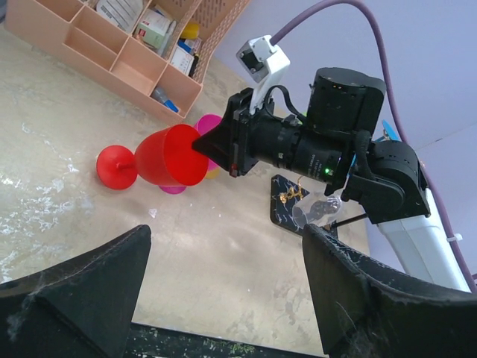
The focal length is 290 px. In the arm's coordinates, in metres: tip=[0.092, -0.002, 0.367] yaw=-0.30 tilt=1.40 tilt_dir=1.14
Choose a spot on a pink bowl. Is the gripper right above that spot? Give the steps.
Pink bowl: pixel (209, 121)
Going straight down, the gripper lands at: (67, 303)
Gap right in the image ≈ 0.111 m
Gap up in the image ≈ 0.278 m
Image right, in the arm's axes = (cos(yaw), sin(yaw)) = (cos(-0.30), sin(-0.30)) = (0.955, -0.296)
Image up, in the arm's axes = (-sin(yaw), cos(yaw)) = (0.296, 0.955)
Move = gap right × image right + gap up × image up = 0.111 × (0.955, -0.296) + 0.278 × (0.296, 0.955) = (0.188, 0.233) m
Goal = tip + move = (0.092, -0.002) + (0.188, 0.233) = (0.280, 0.231) m
Distance to move = √(0.188² + 0.233²) = 0.299 m
Lined up (within 0.02 m)? 0.299 ≥ 0.02, so no
